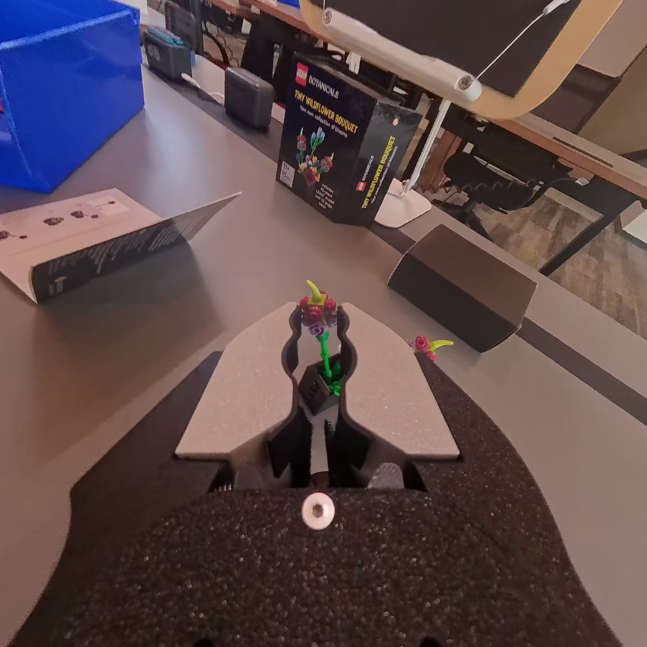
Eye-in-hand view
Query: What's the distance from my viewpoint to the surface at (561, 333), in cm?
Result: About 33.8 centimetres.
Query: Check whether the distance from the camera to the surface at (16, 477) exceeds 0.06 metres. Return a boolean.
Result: True
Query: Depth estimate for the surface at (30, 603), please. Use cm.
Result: About 10.9 centimetres.
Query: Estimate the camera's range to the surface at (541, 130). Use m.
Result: About 1.155 metres.
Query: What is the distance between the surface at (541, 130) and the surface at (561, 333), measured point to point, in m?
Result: About 1.325 metres.
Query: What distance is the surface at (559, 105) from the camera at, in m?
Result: About 1.541 metres.
